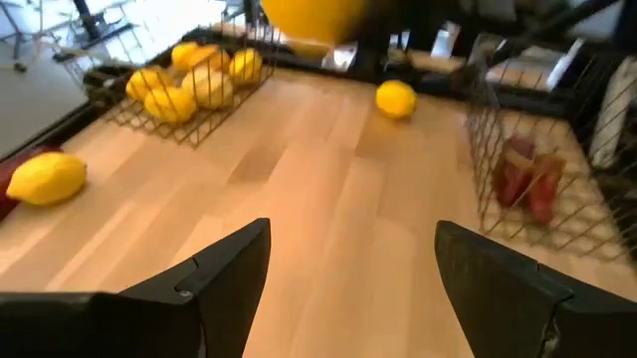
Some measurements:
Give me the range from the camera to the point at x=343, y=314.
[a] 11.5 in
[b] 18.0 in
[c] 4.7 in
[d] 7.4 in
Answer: a
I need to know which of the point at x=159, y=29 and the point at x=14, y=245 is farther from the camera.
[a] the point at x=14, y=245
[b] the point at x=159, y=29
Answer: b
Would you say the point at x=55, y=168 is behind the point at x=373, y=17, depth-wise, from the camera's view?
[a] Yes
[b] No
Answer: a
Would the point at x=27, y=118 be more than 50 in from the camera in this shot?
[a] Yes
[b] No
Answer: a
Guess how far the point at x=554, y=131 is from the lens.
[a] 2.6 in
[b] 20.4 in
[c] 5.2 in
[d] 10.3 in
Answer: b
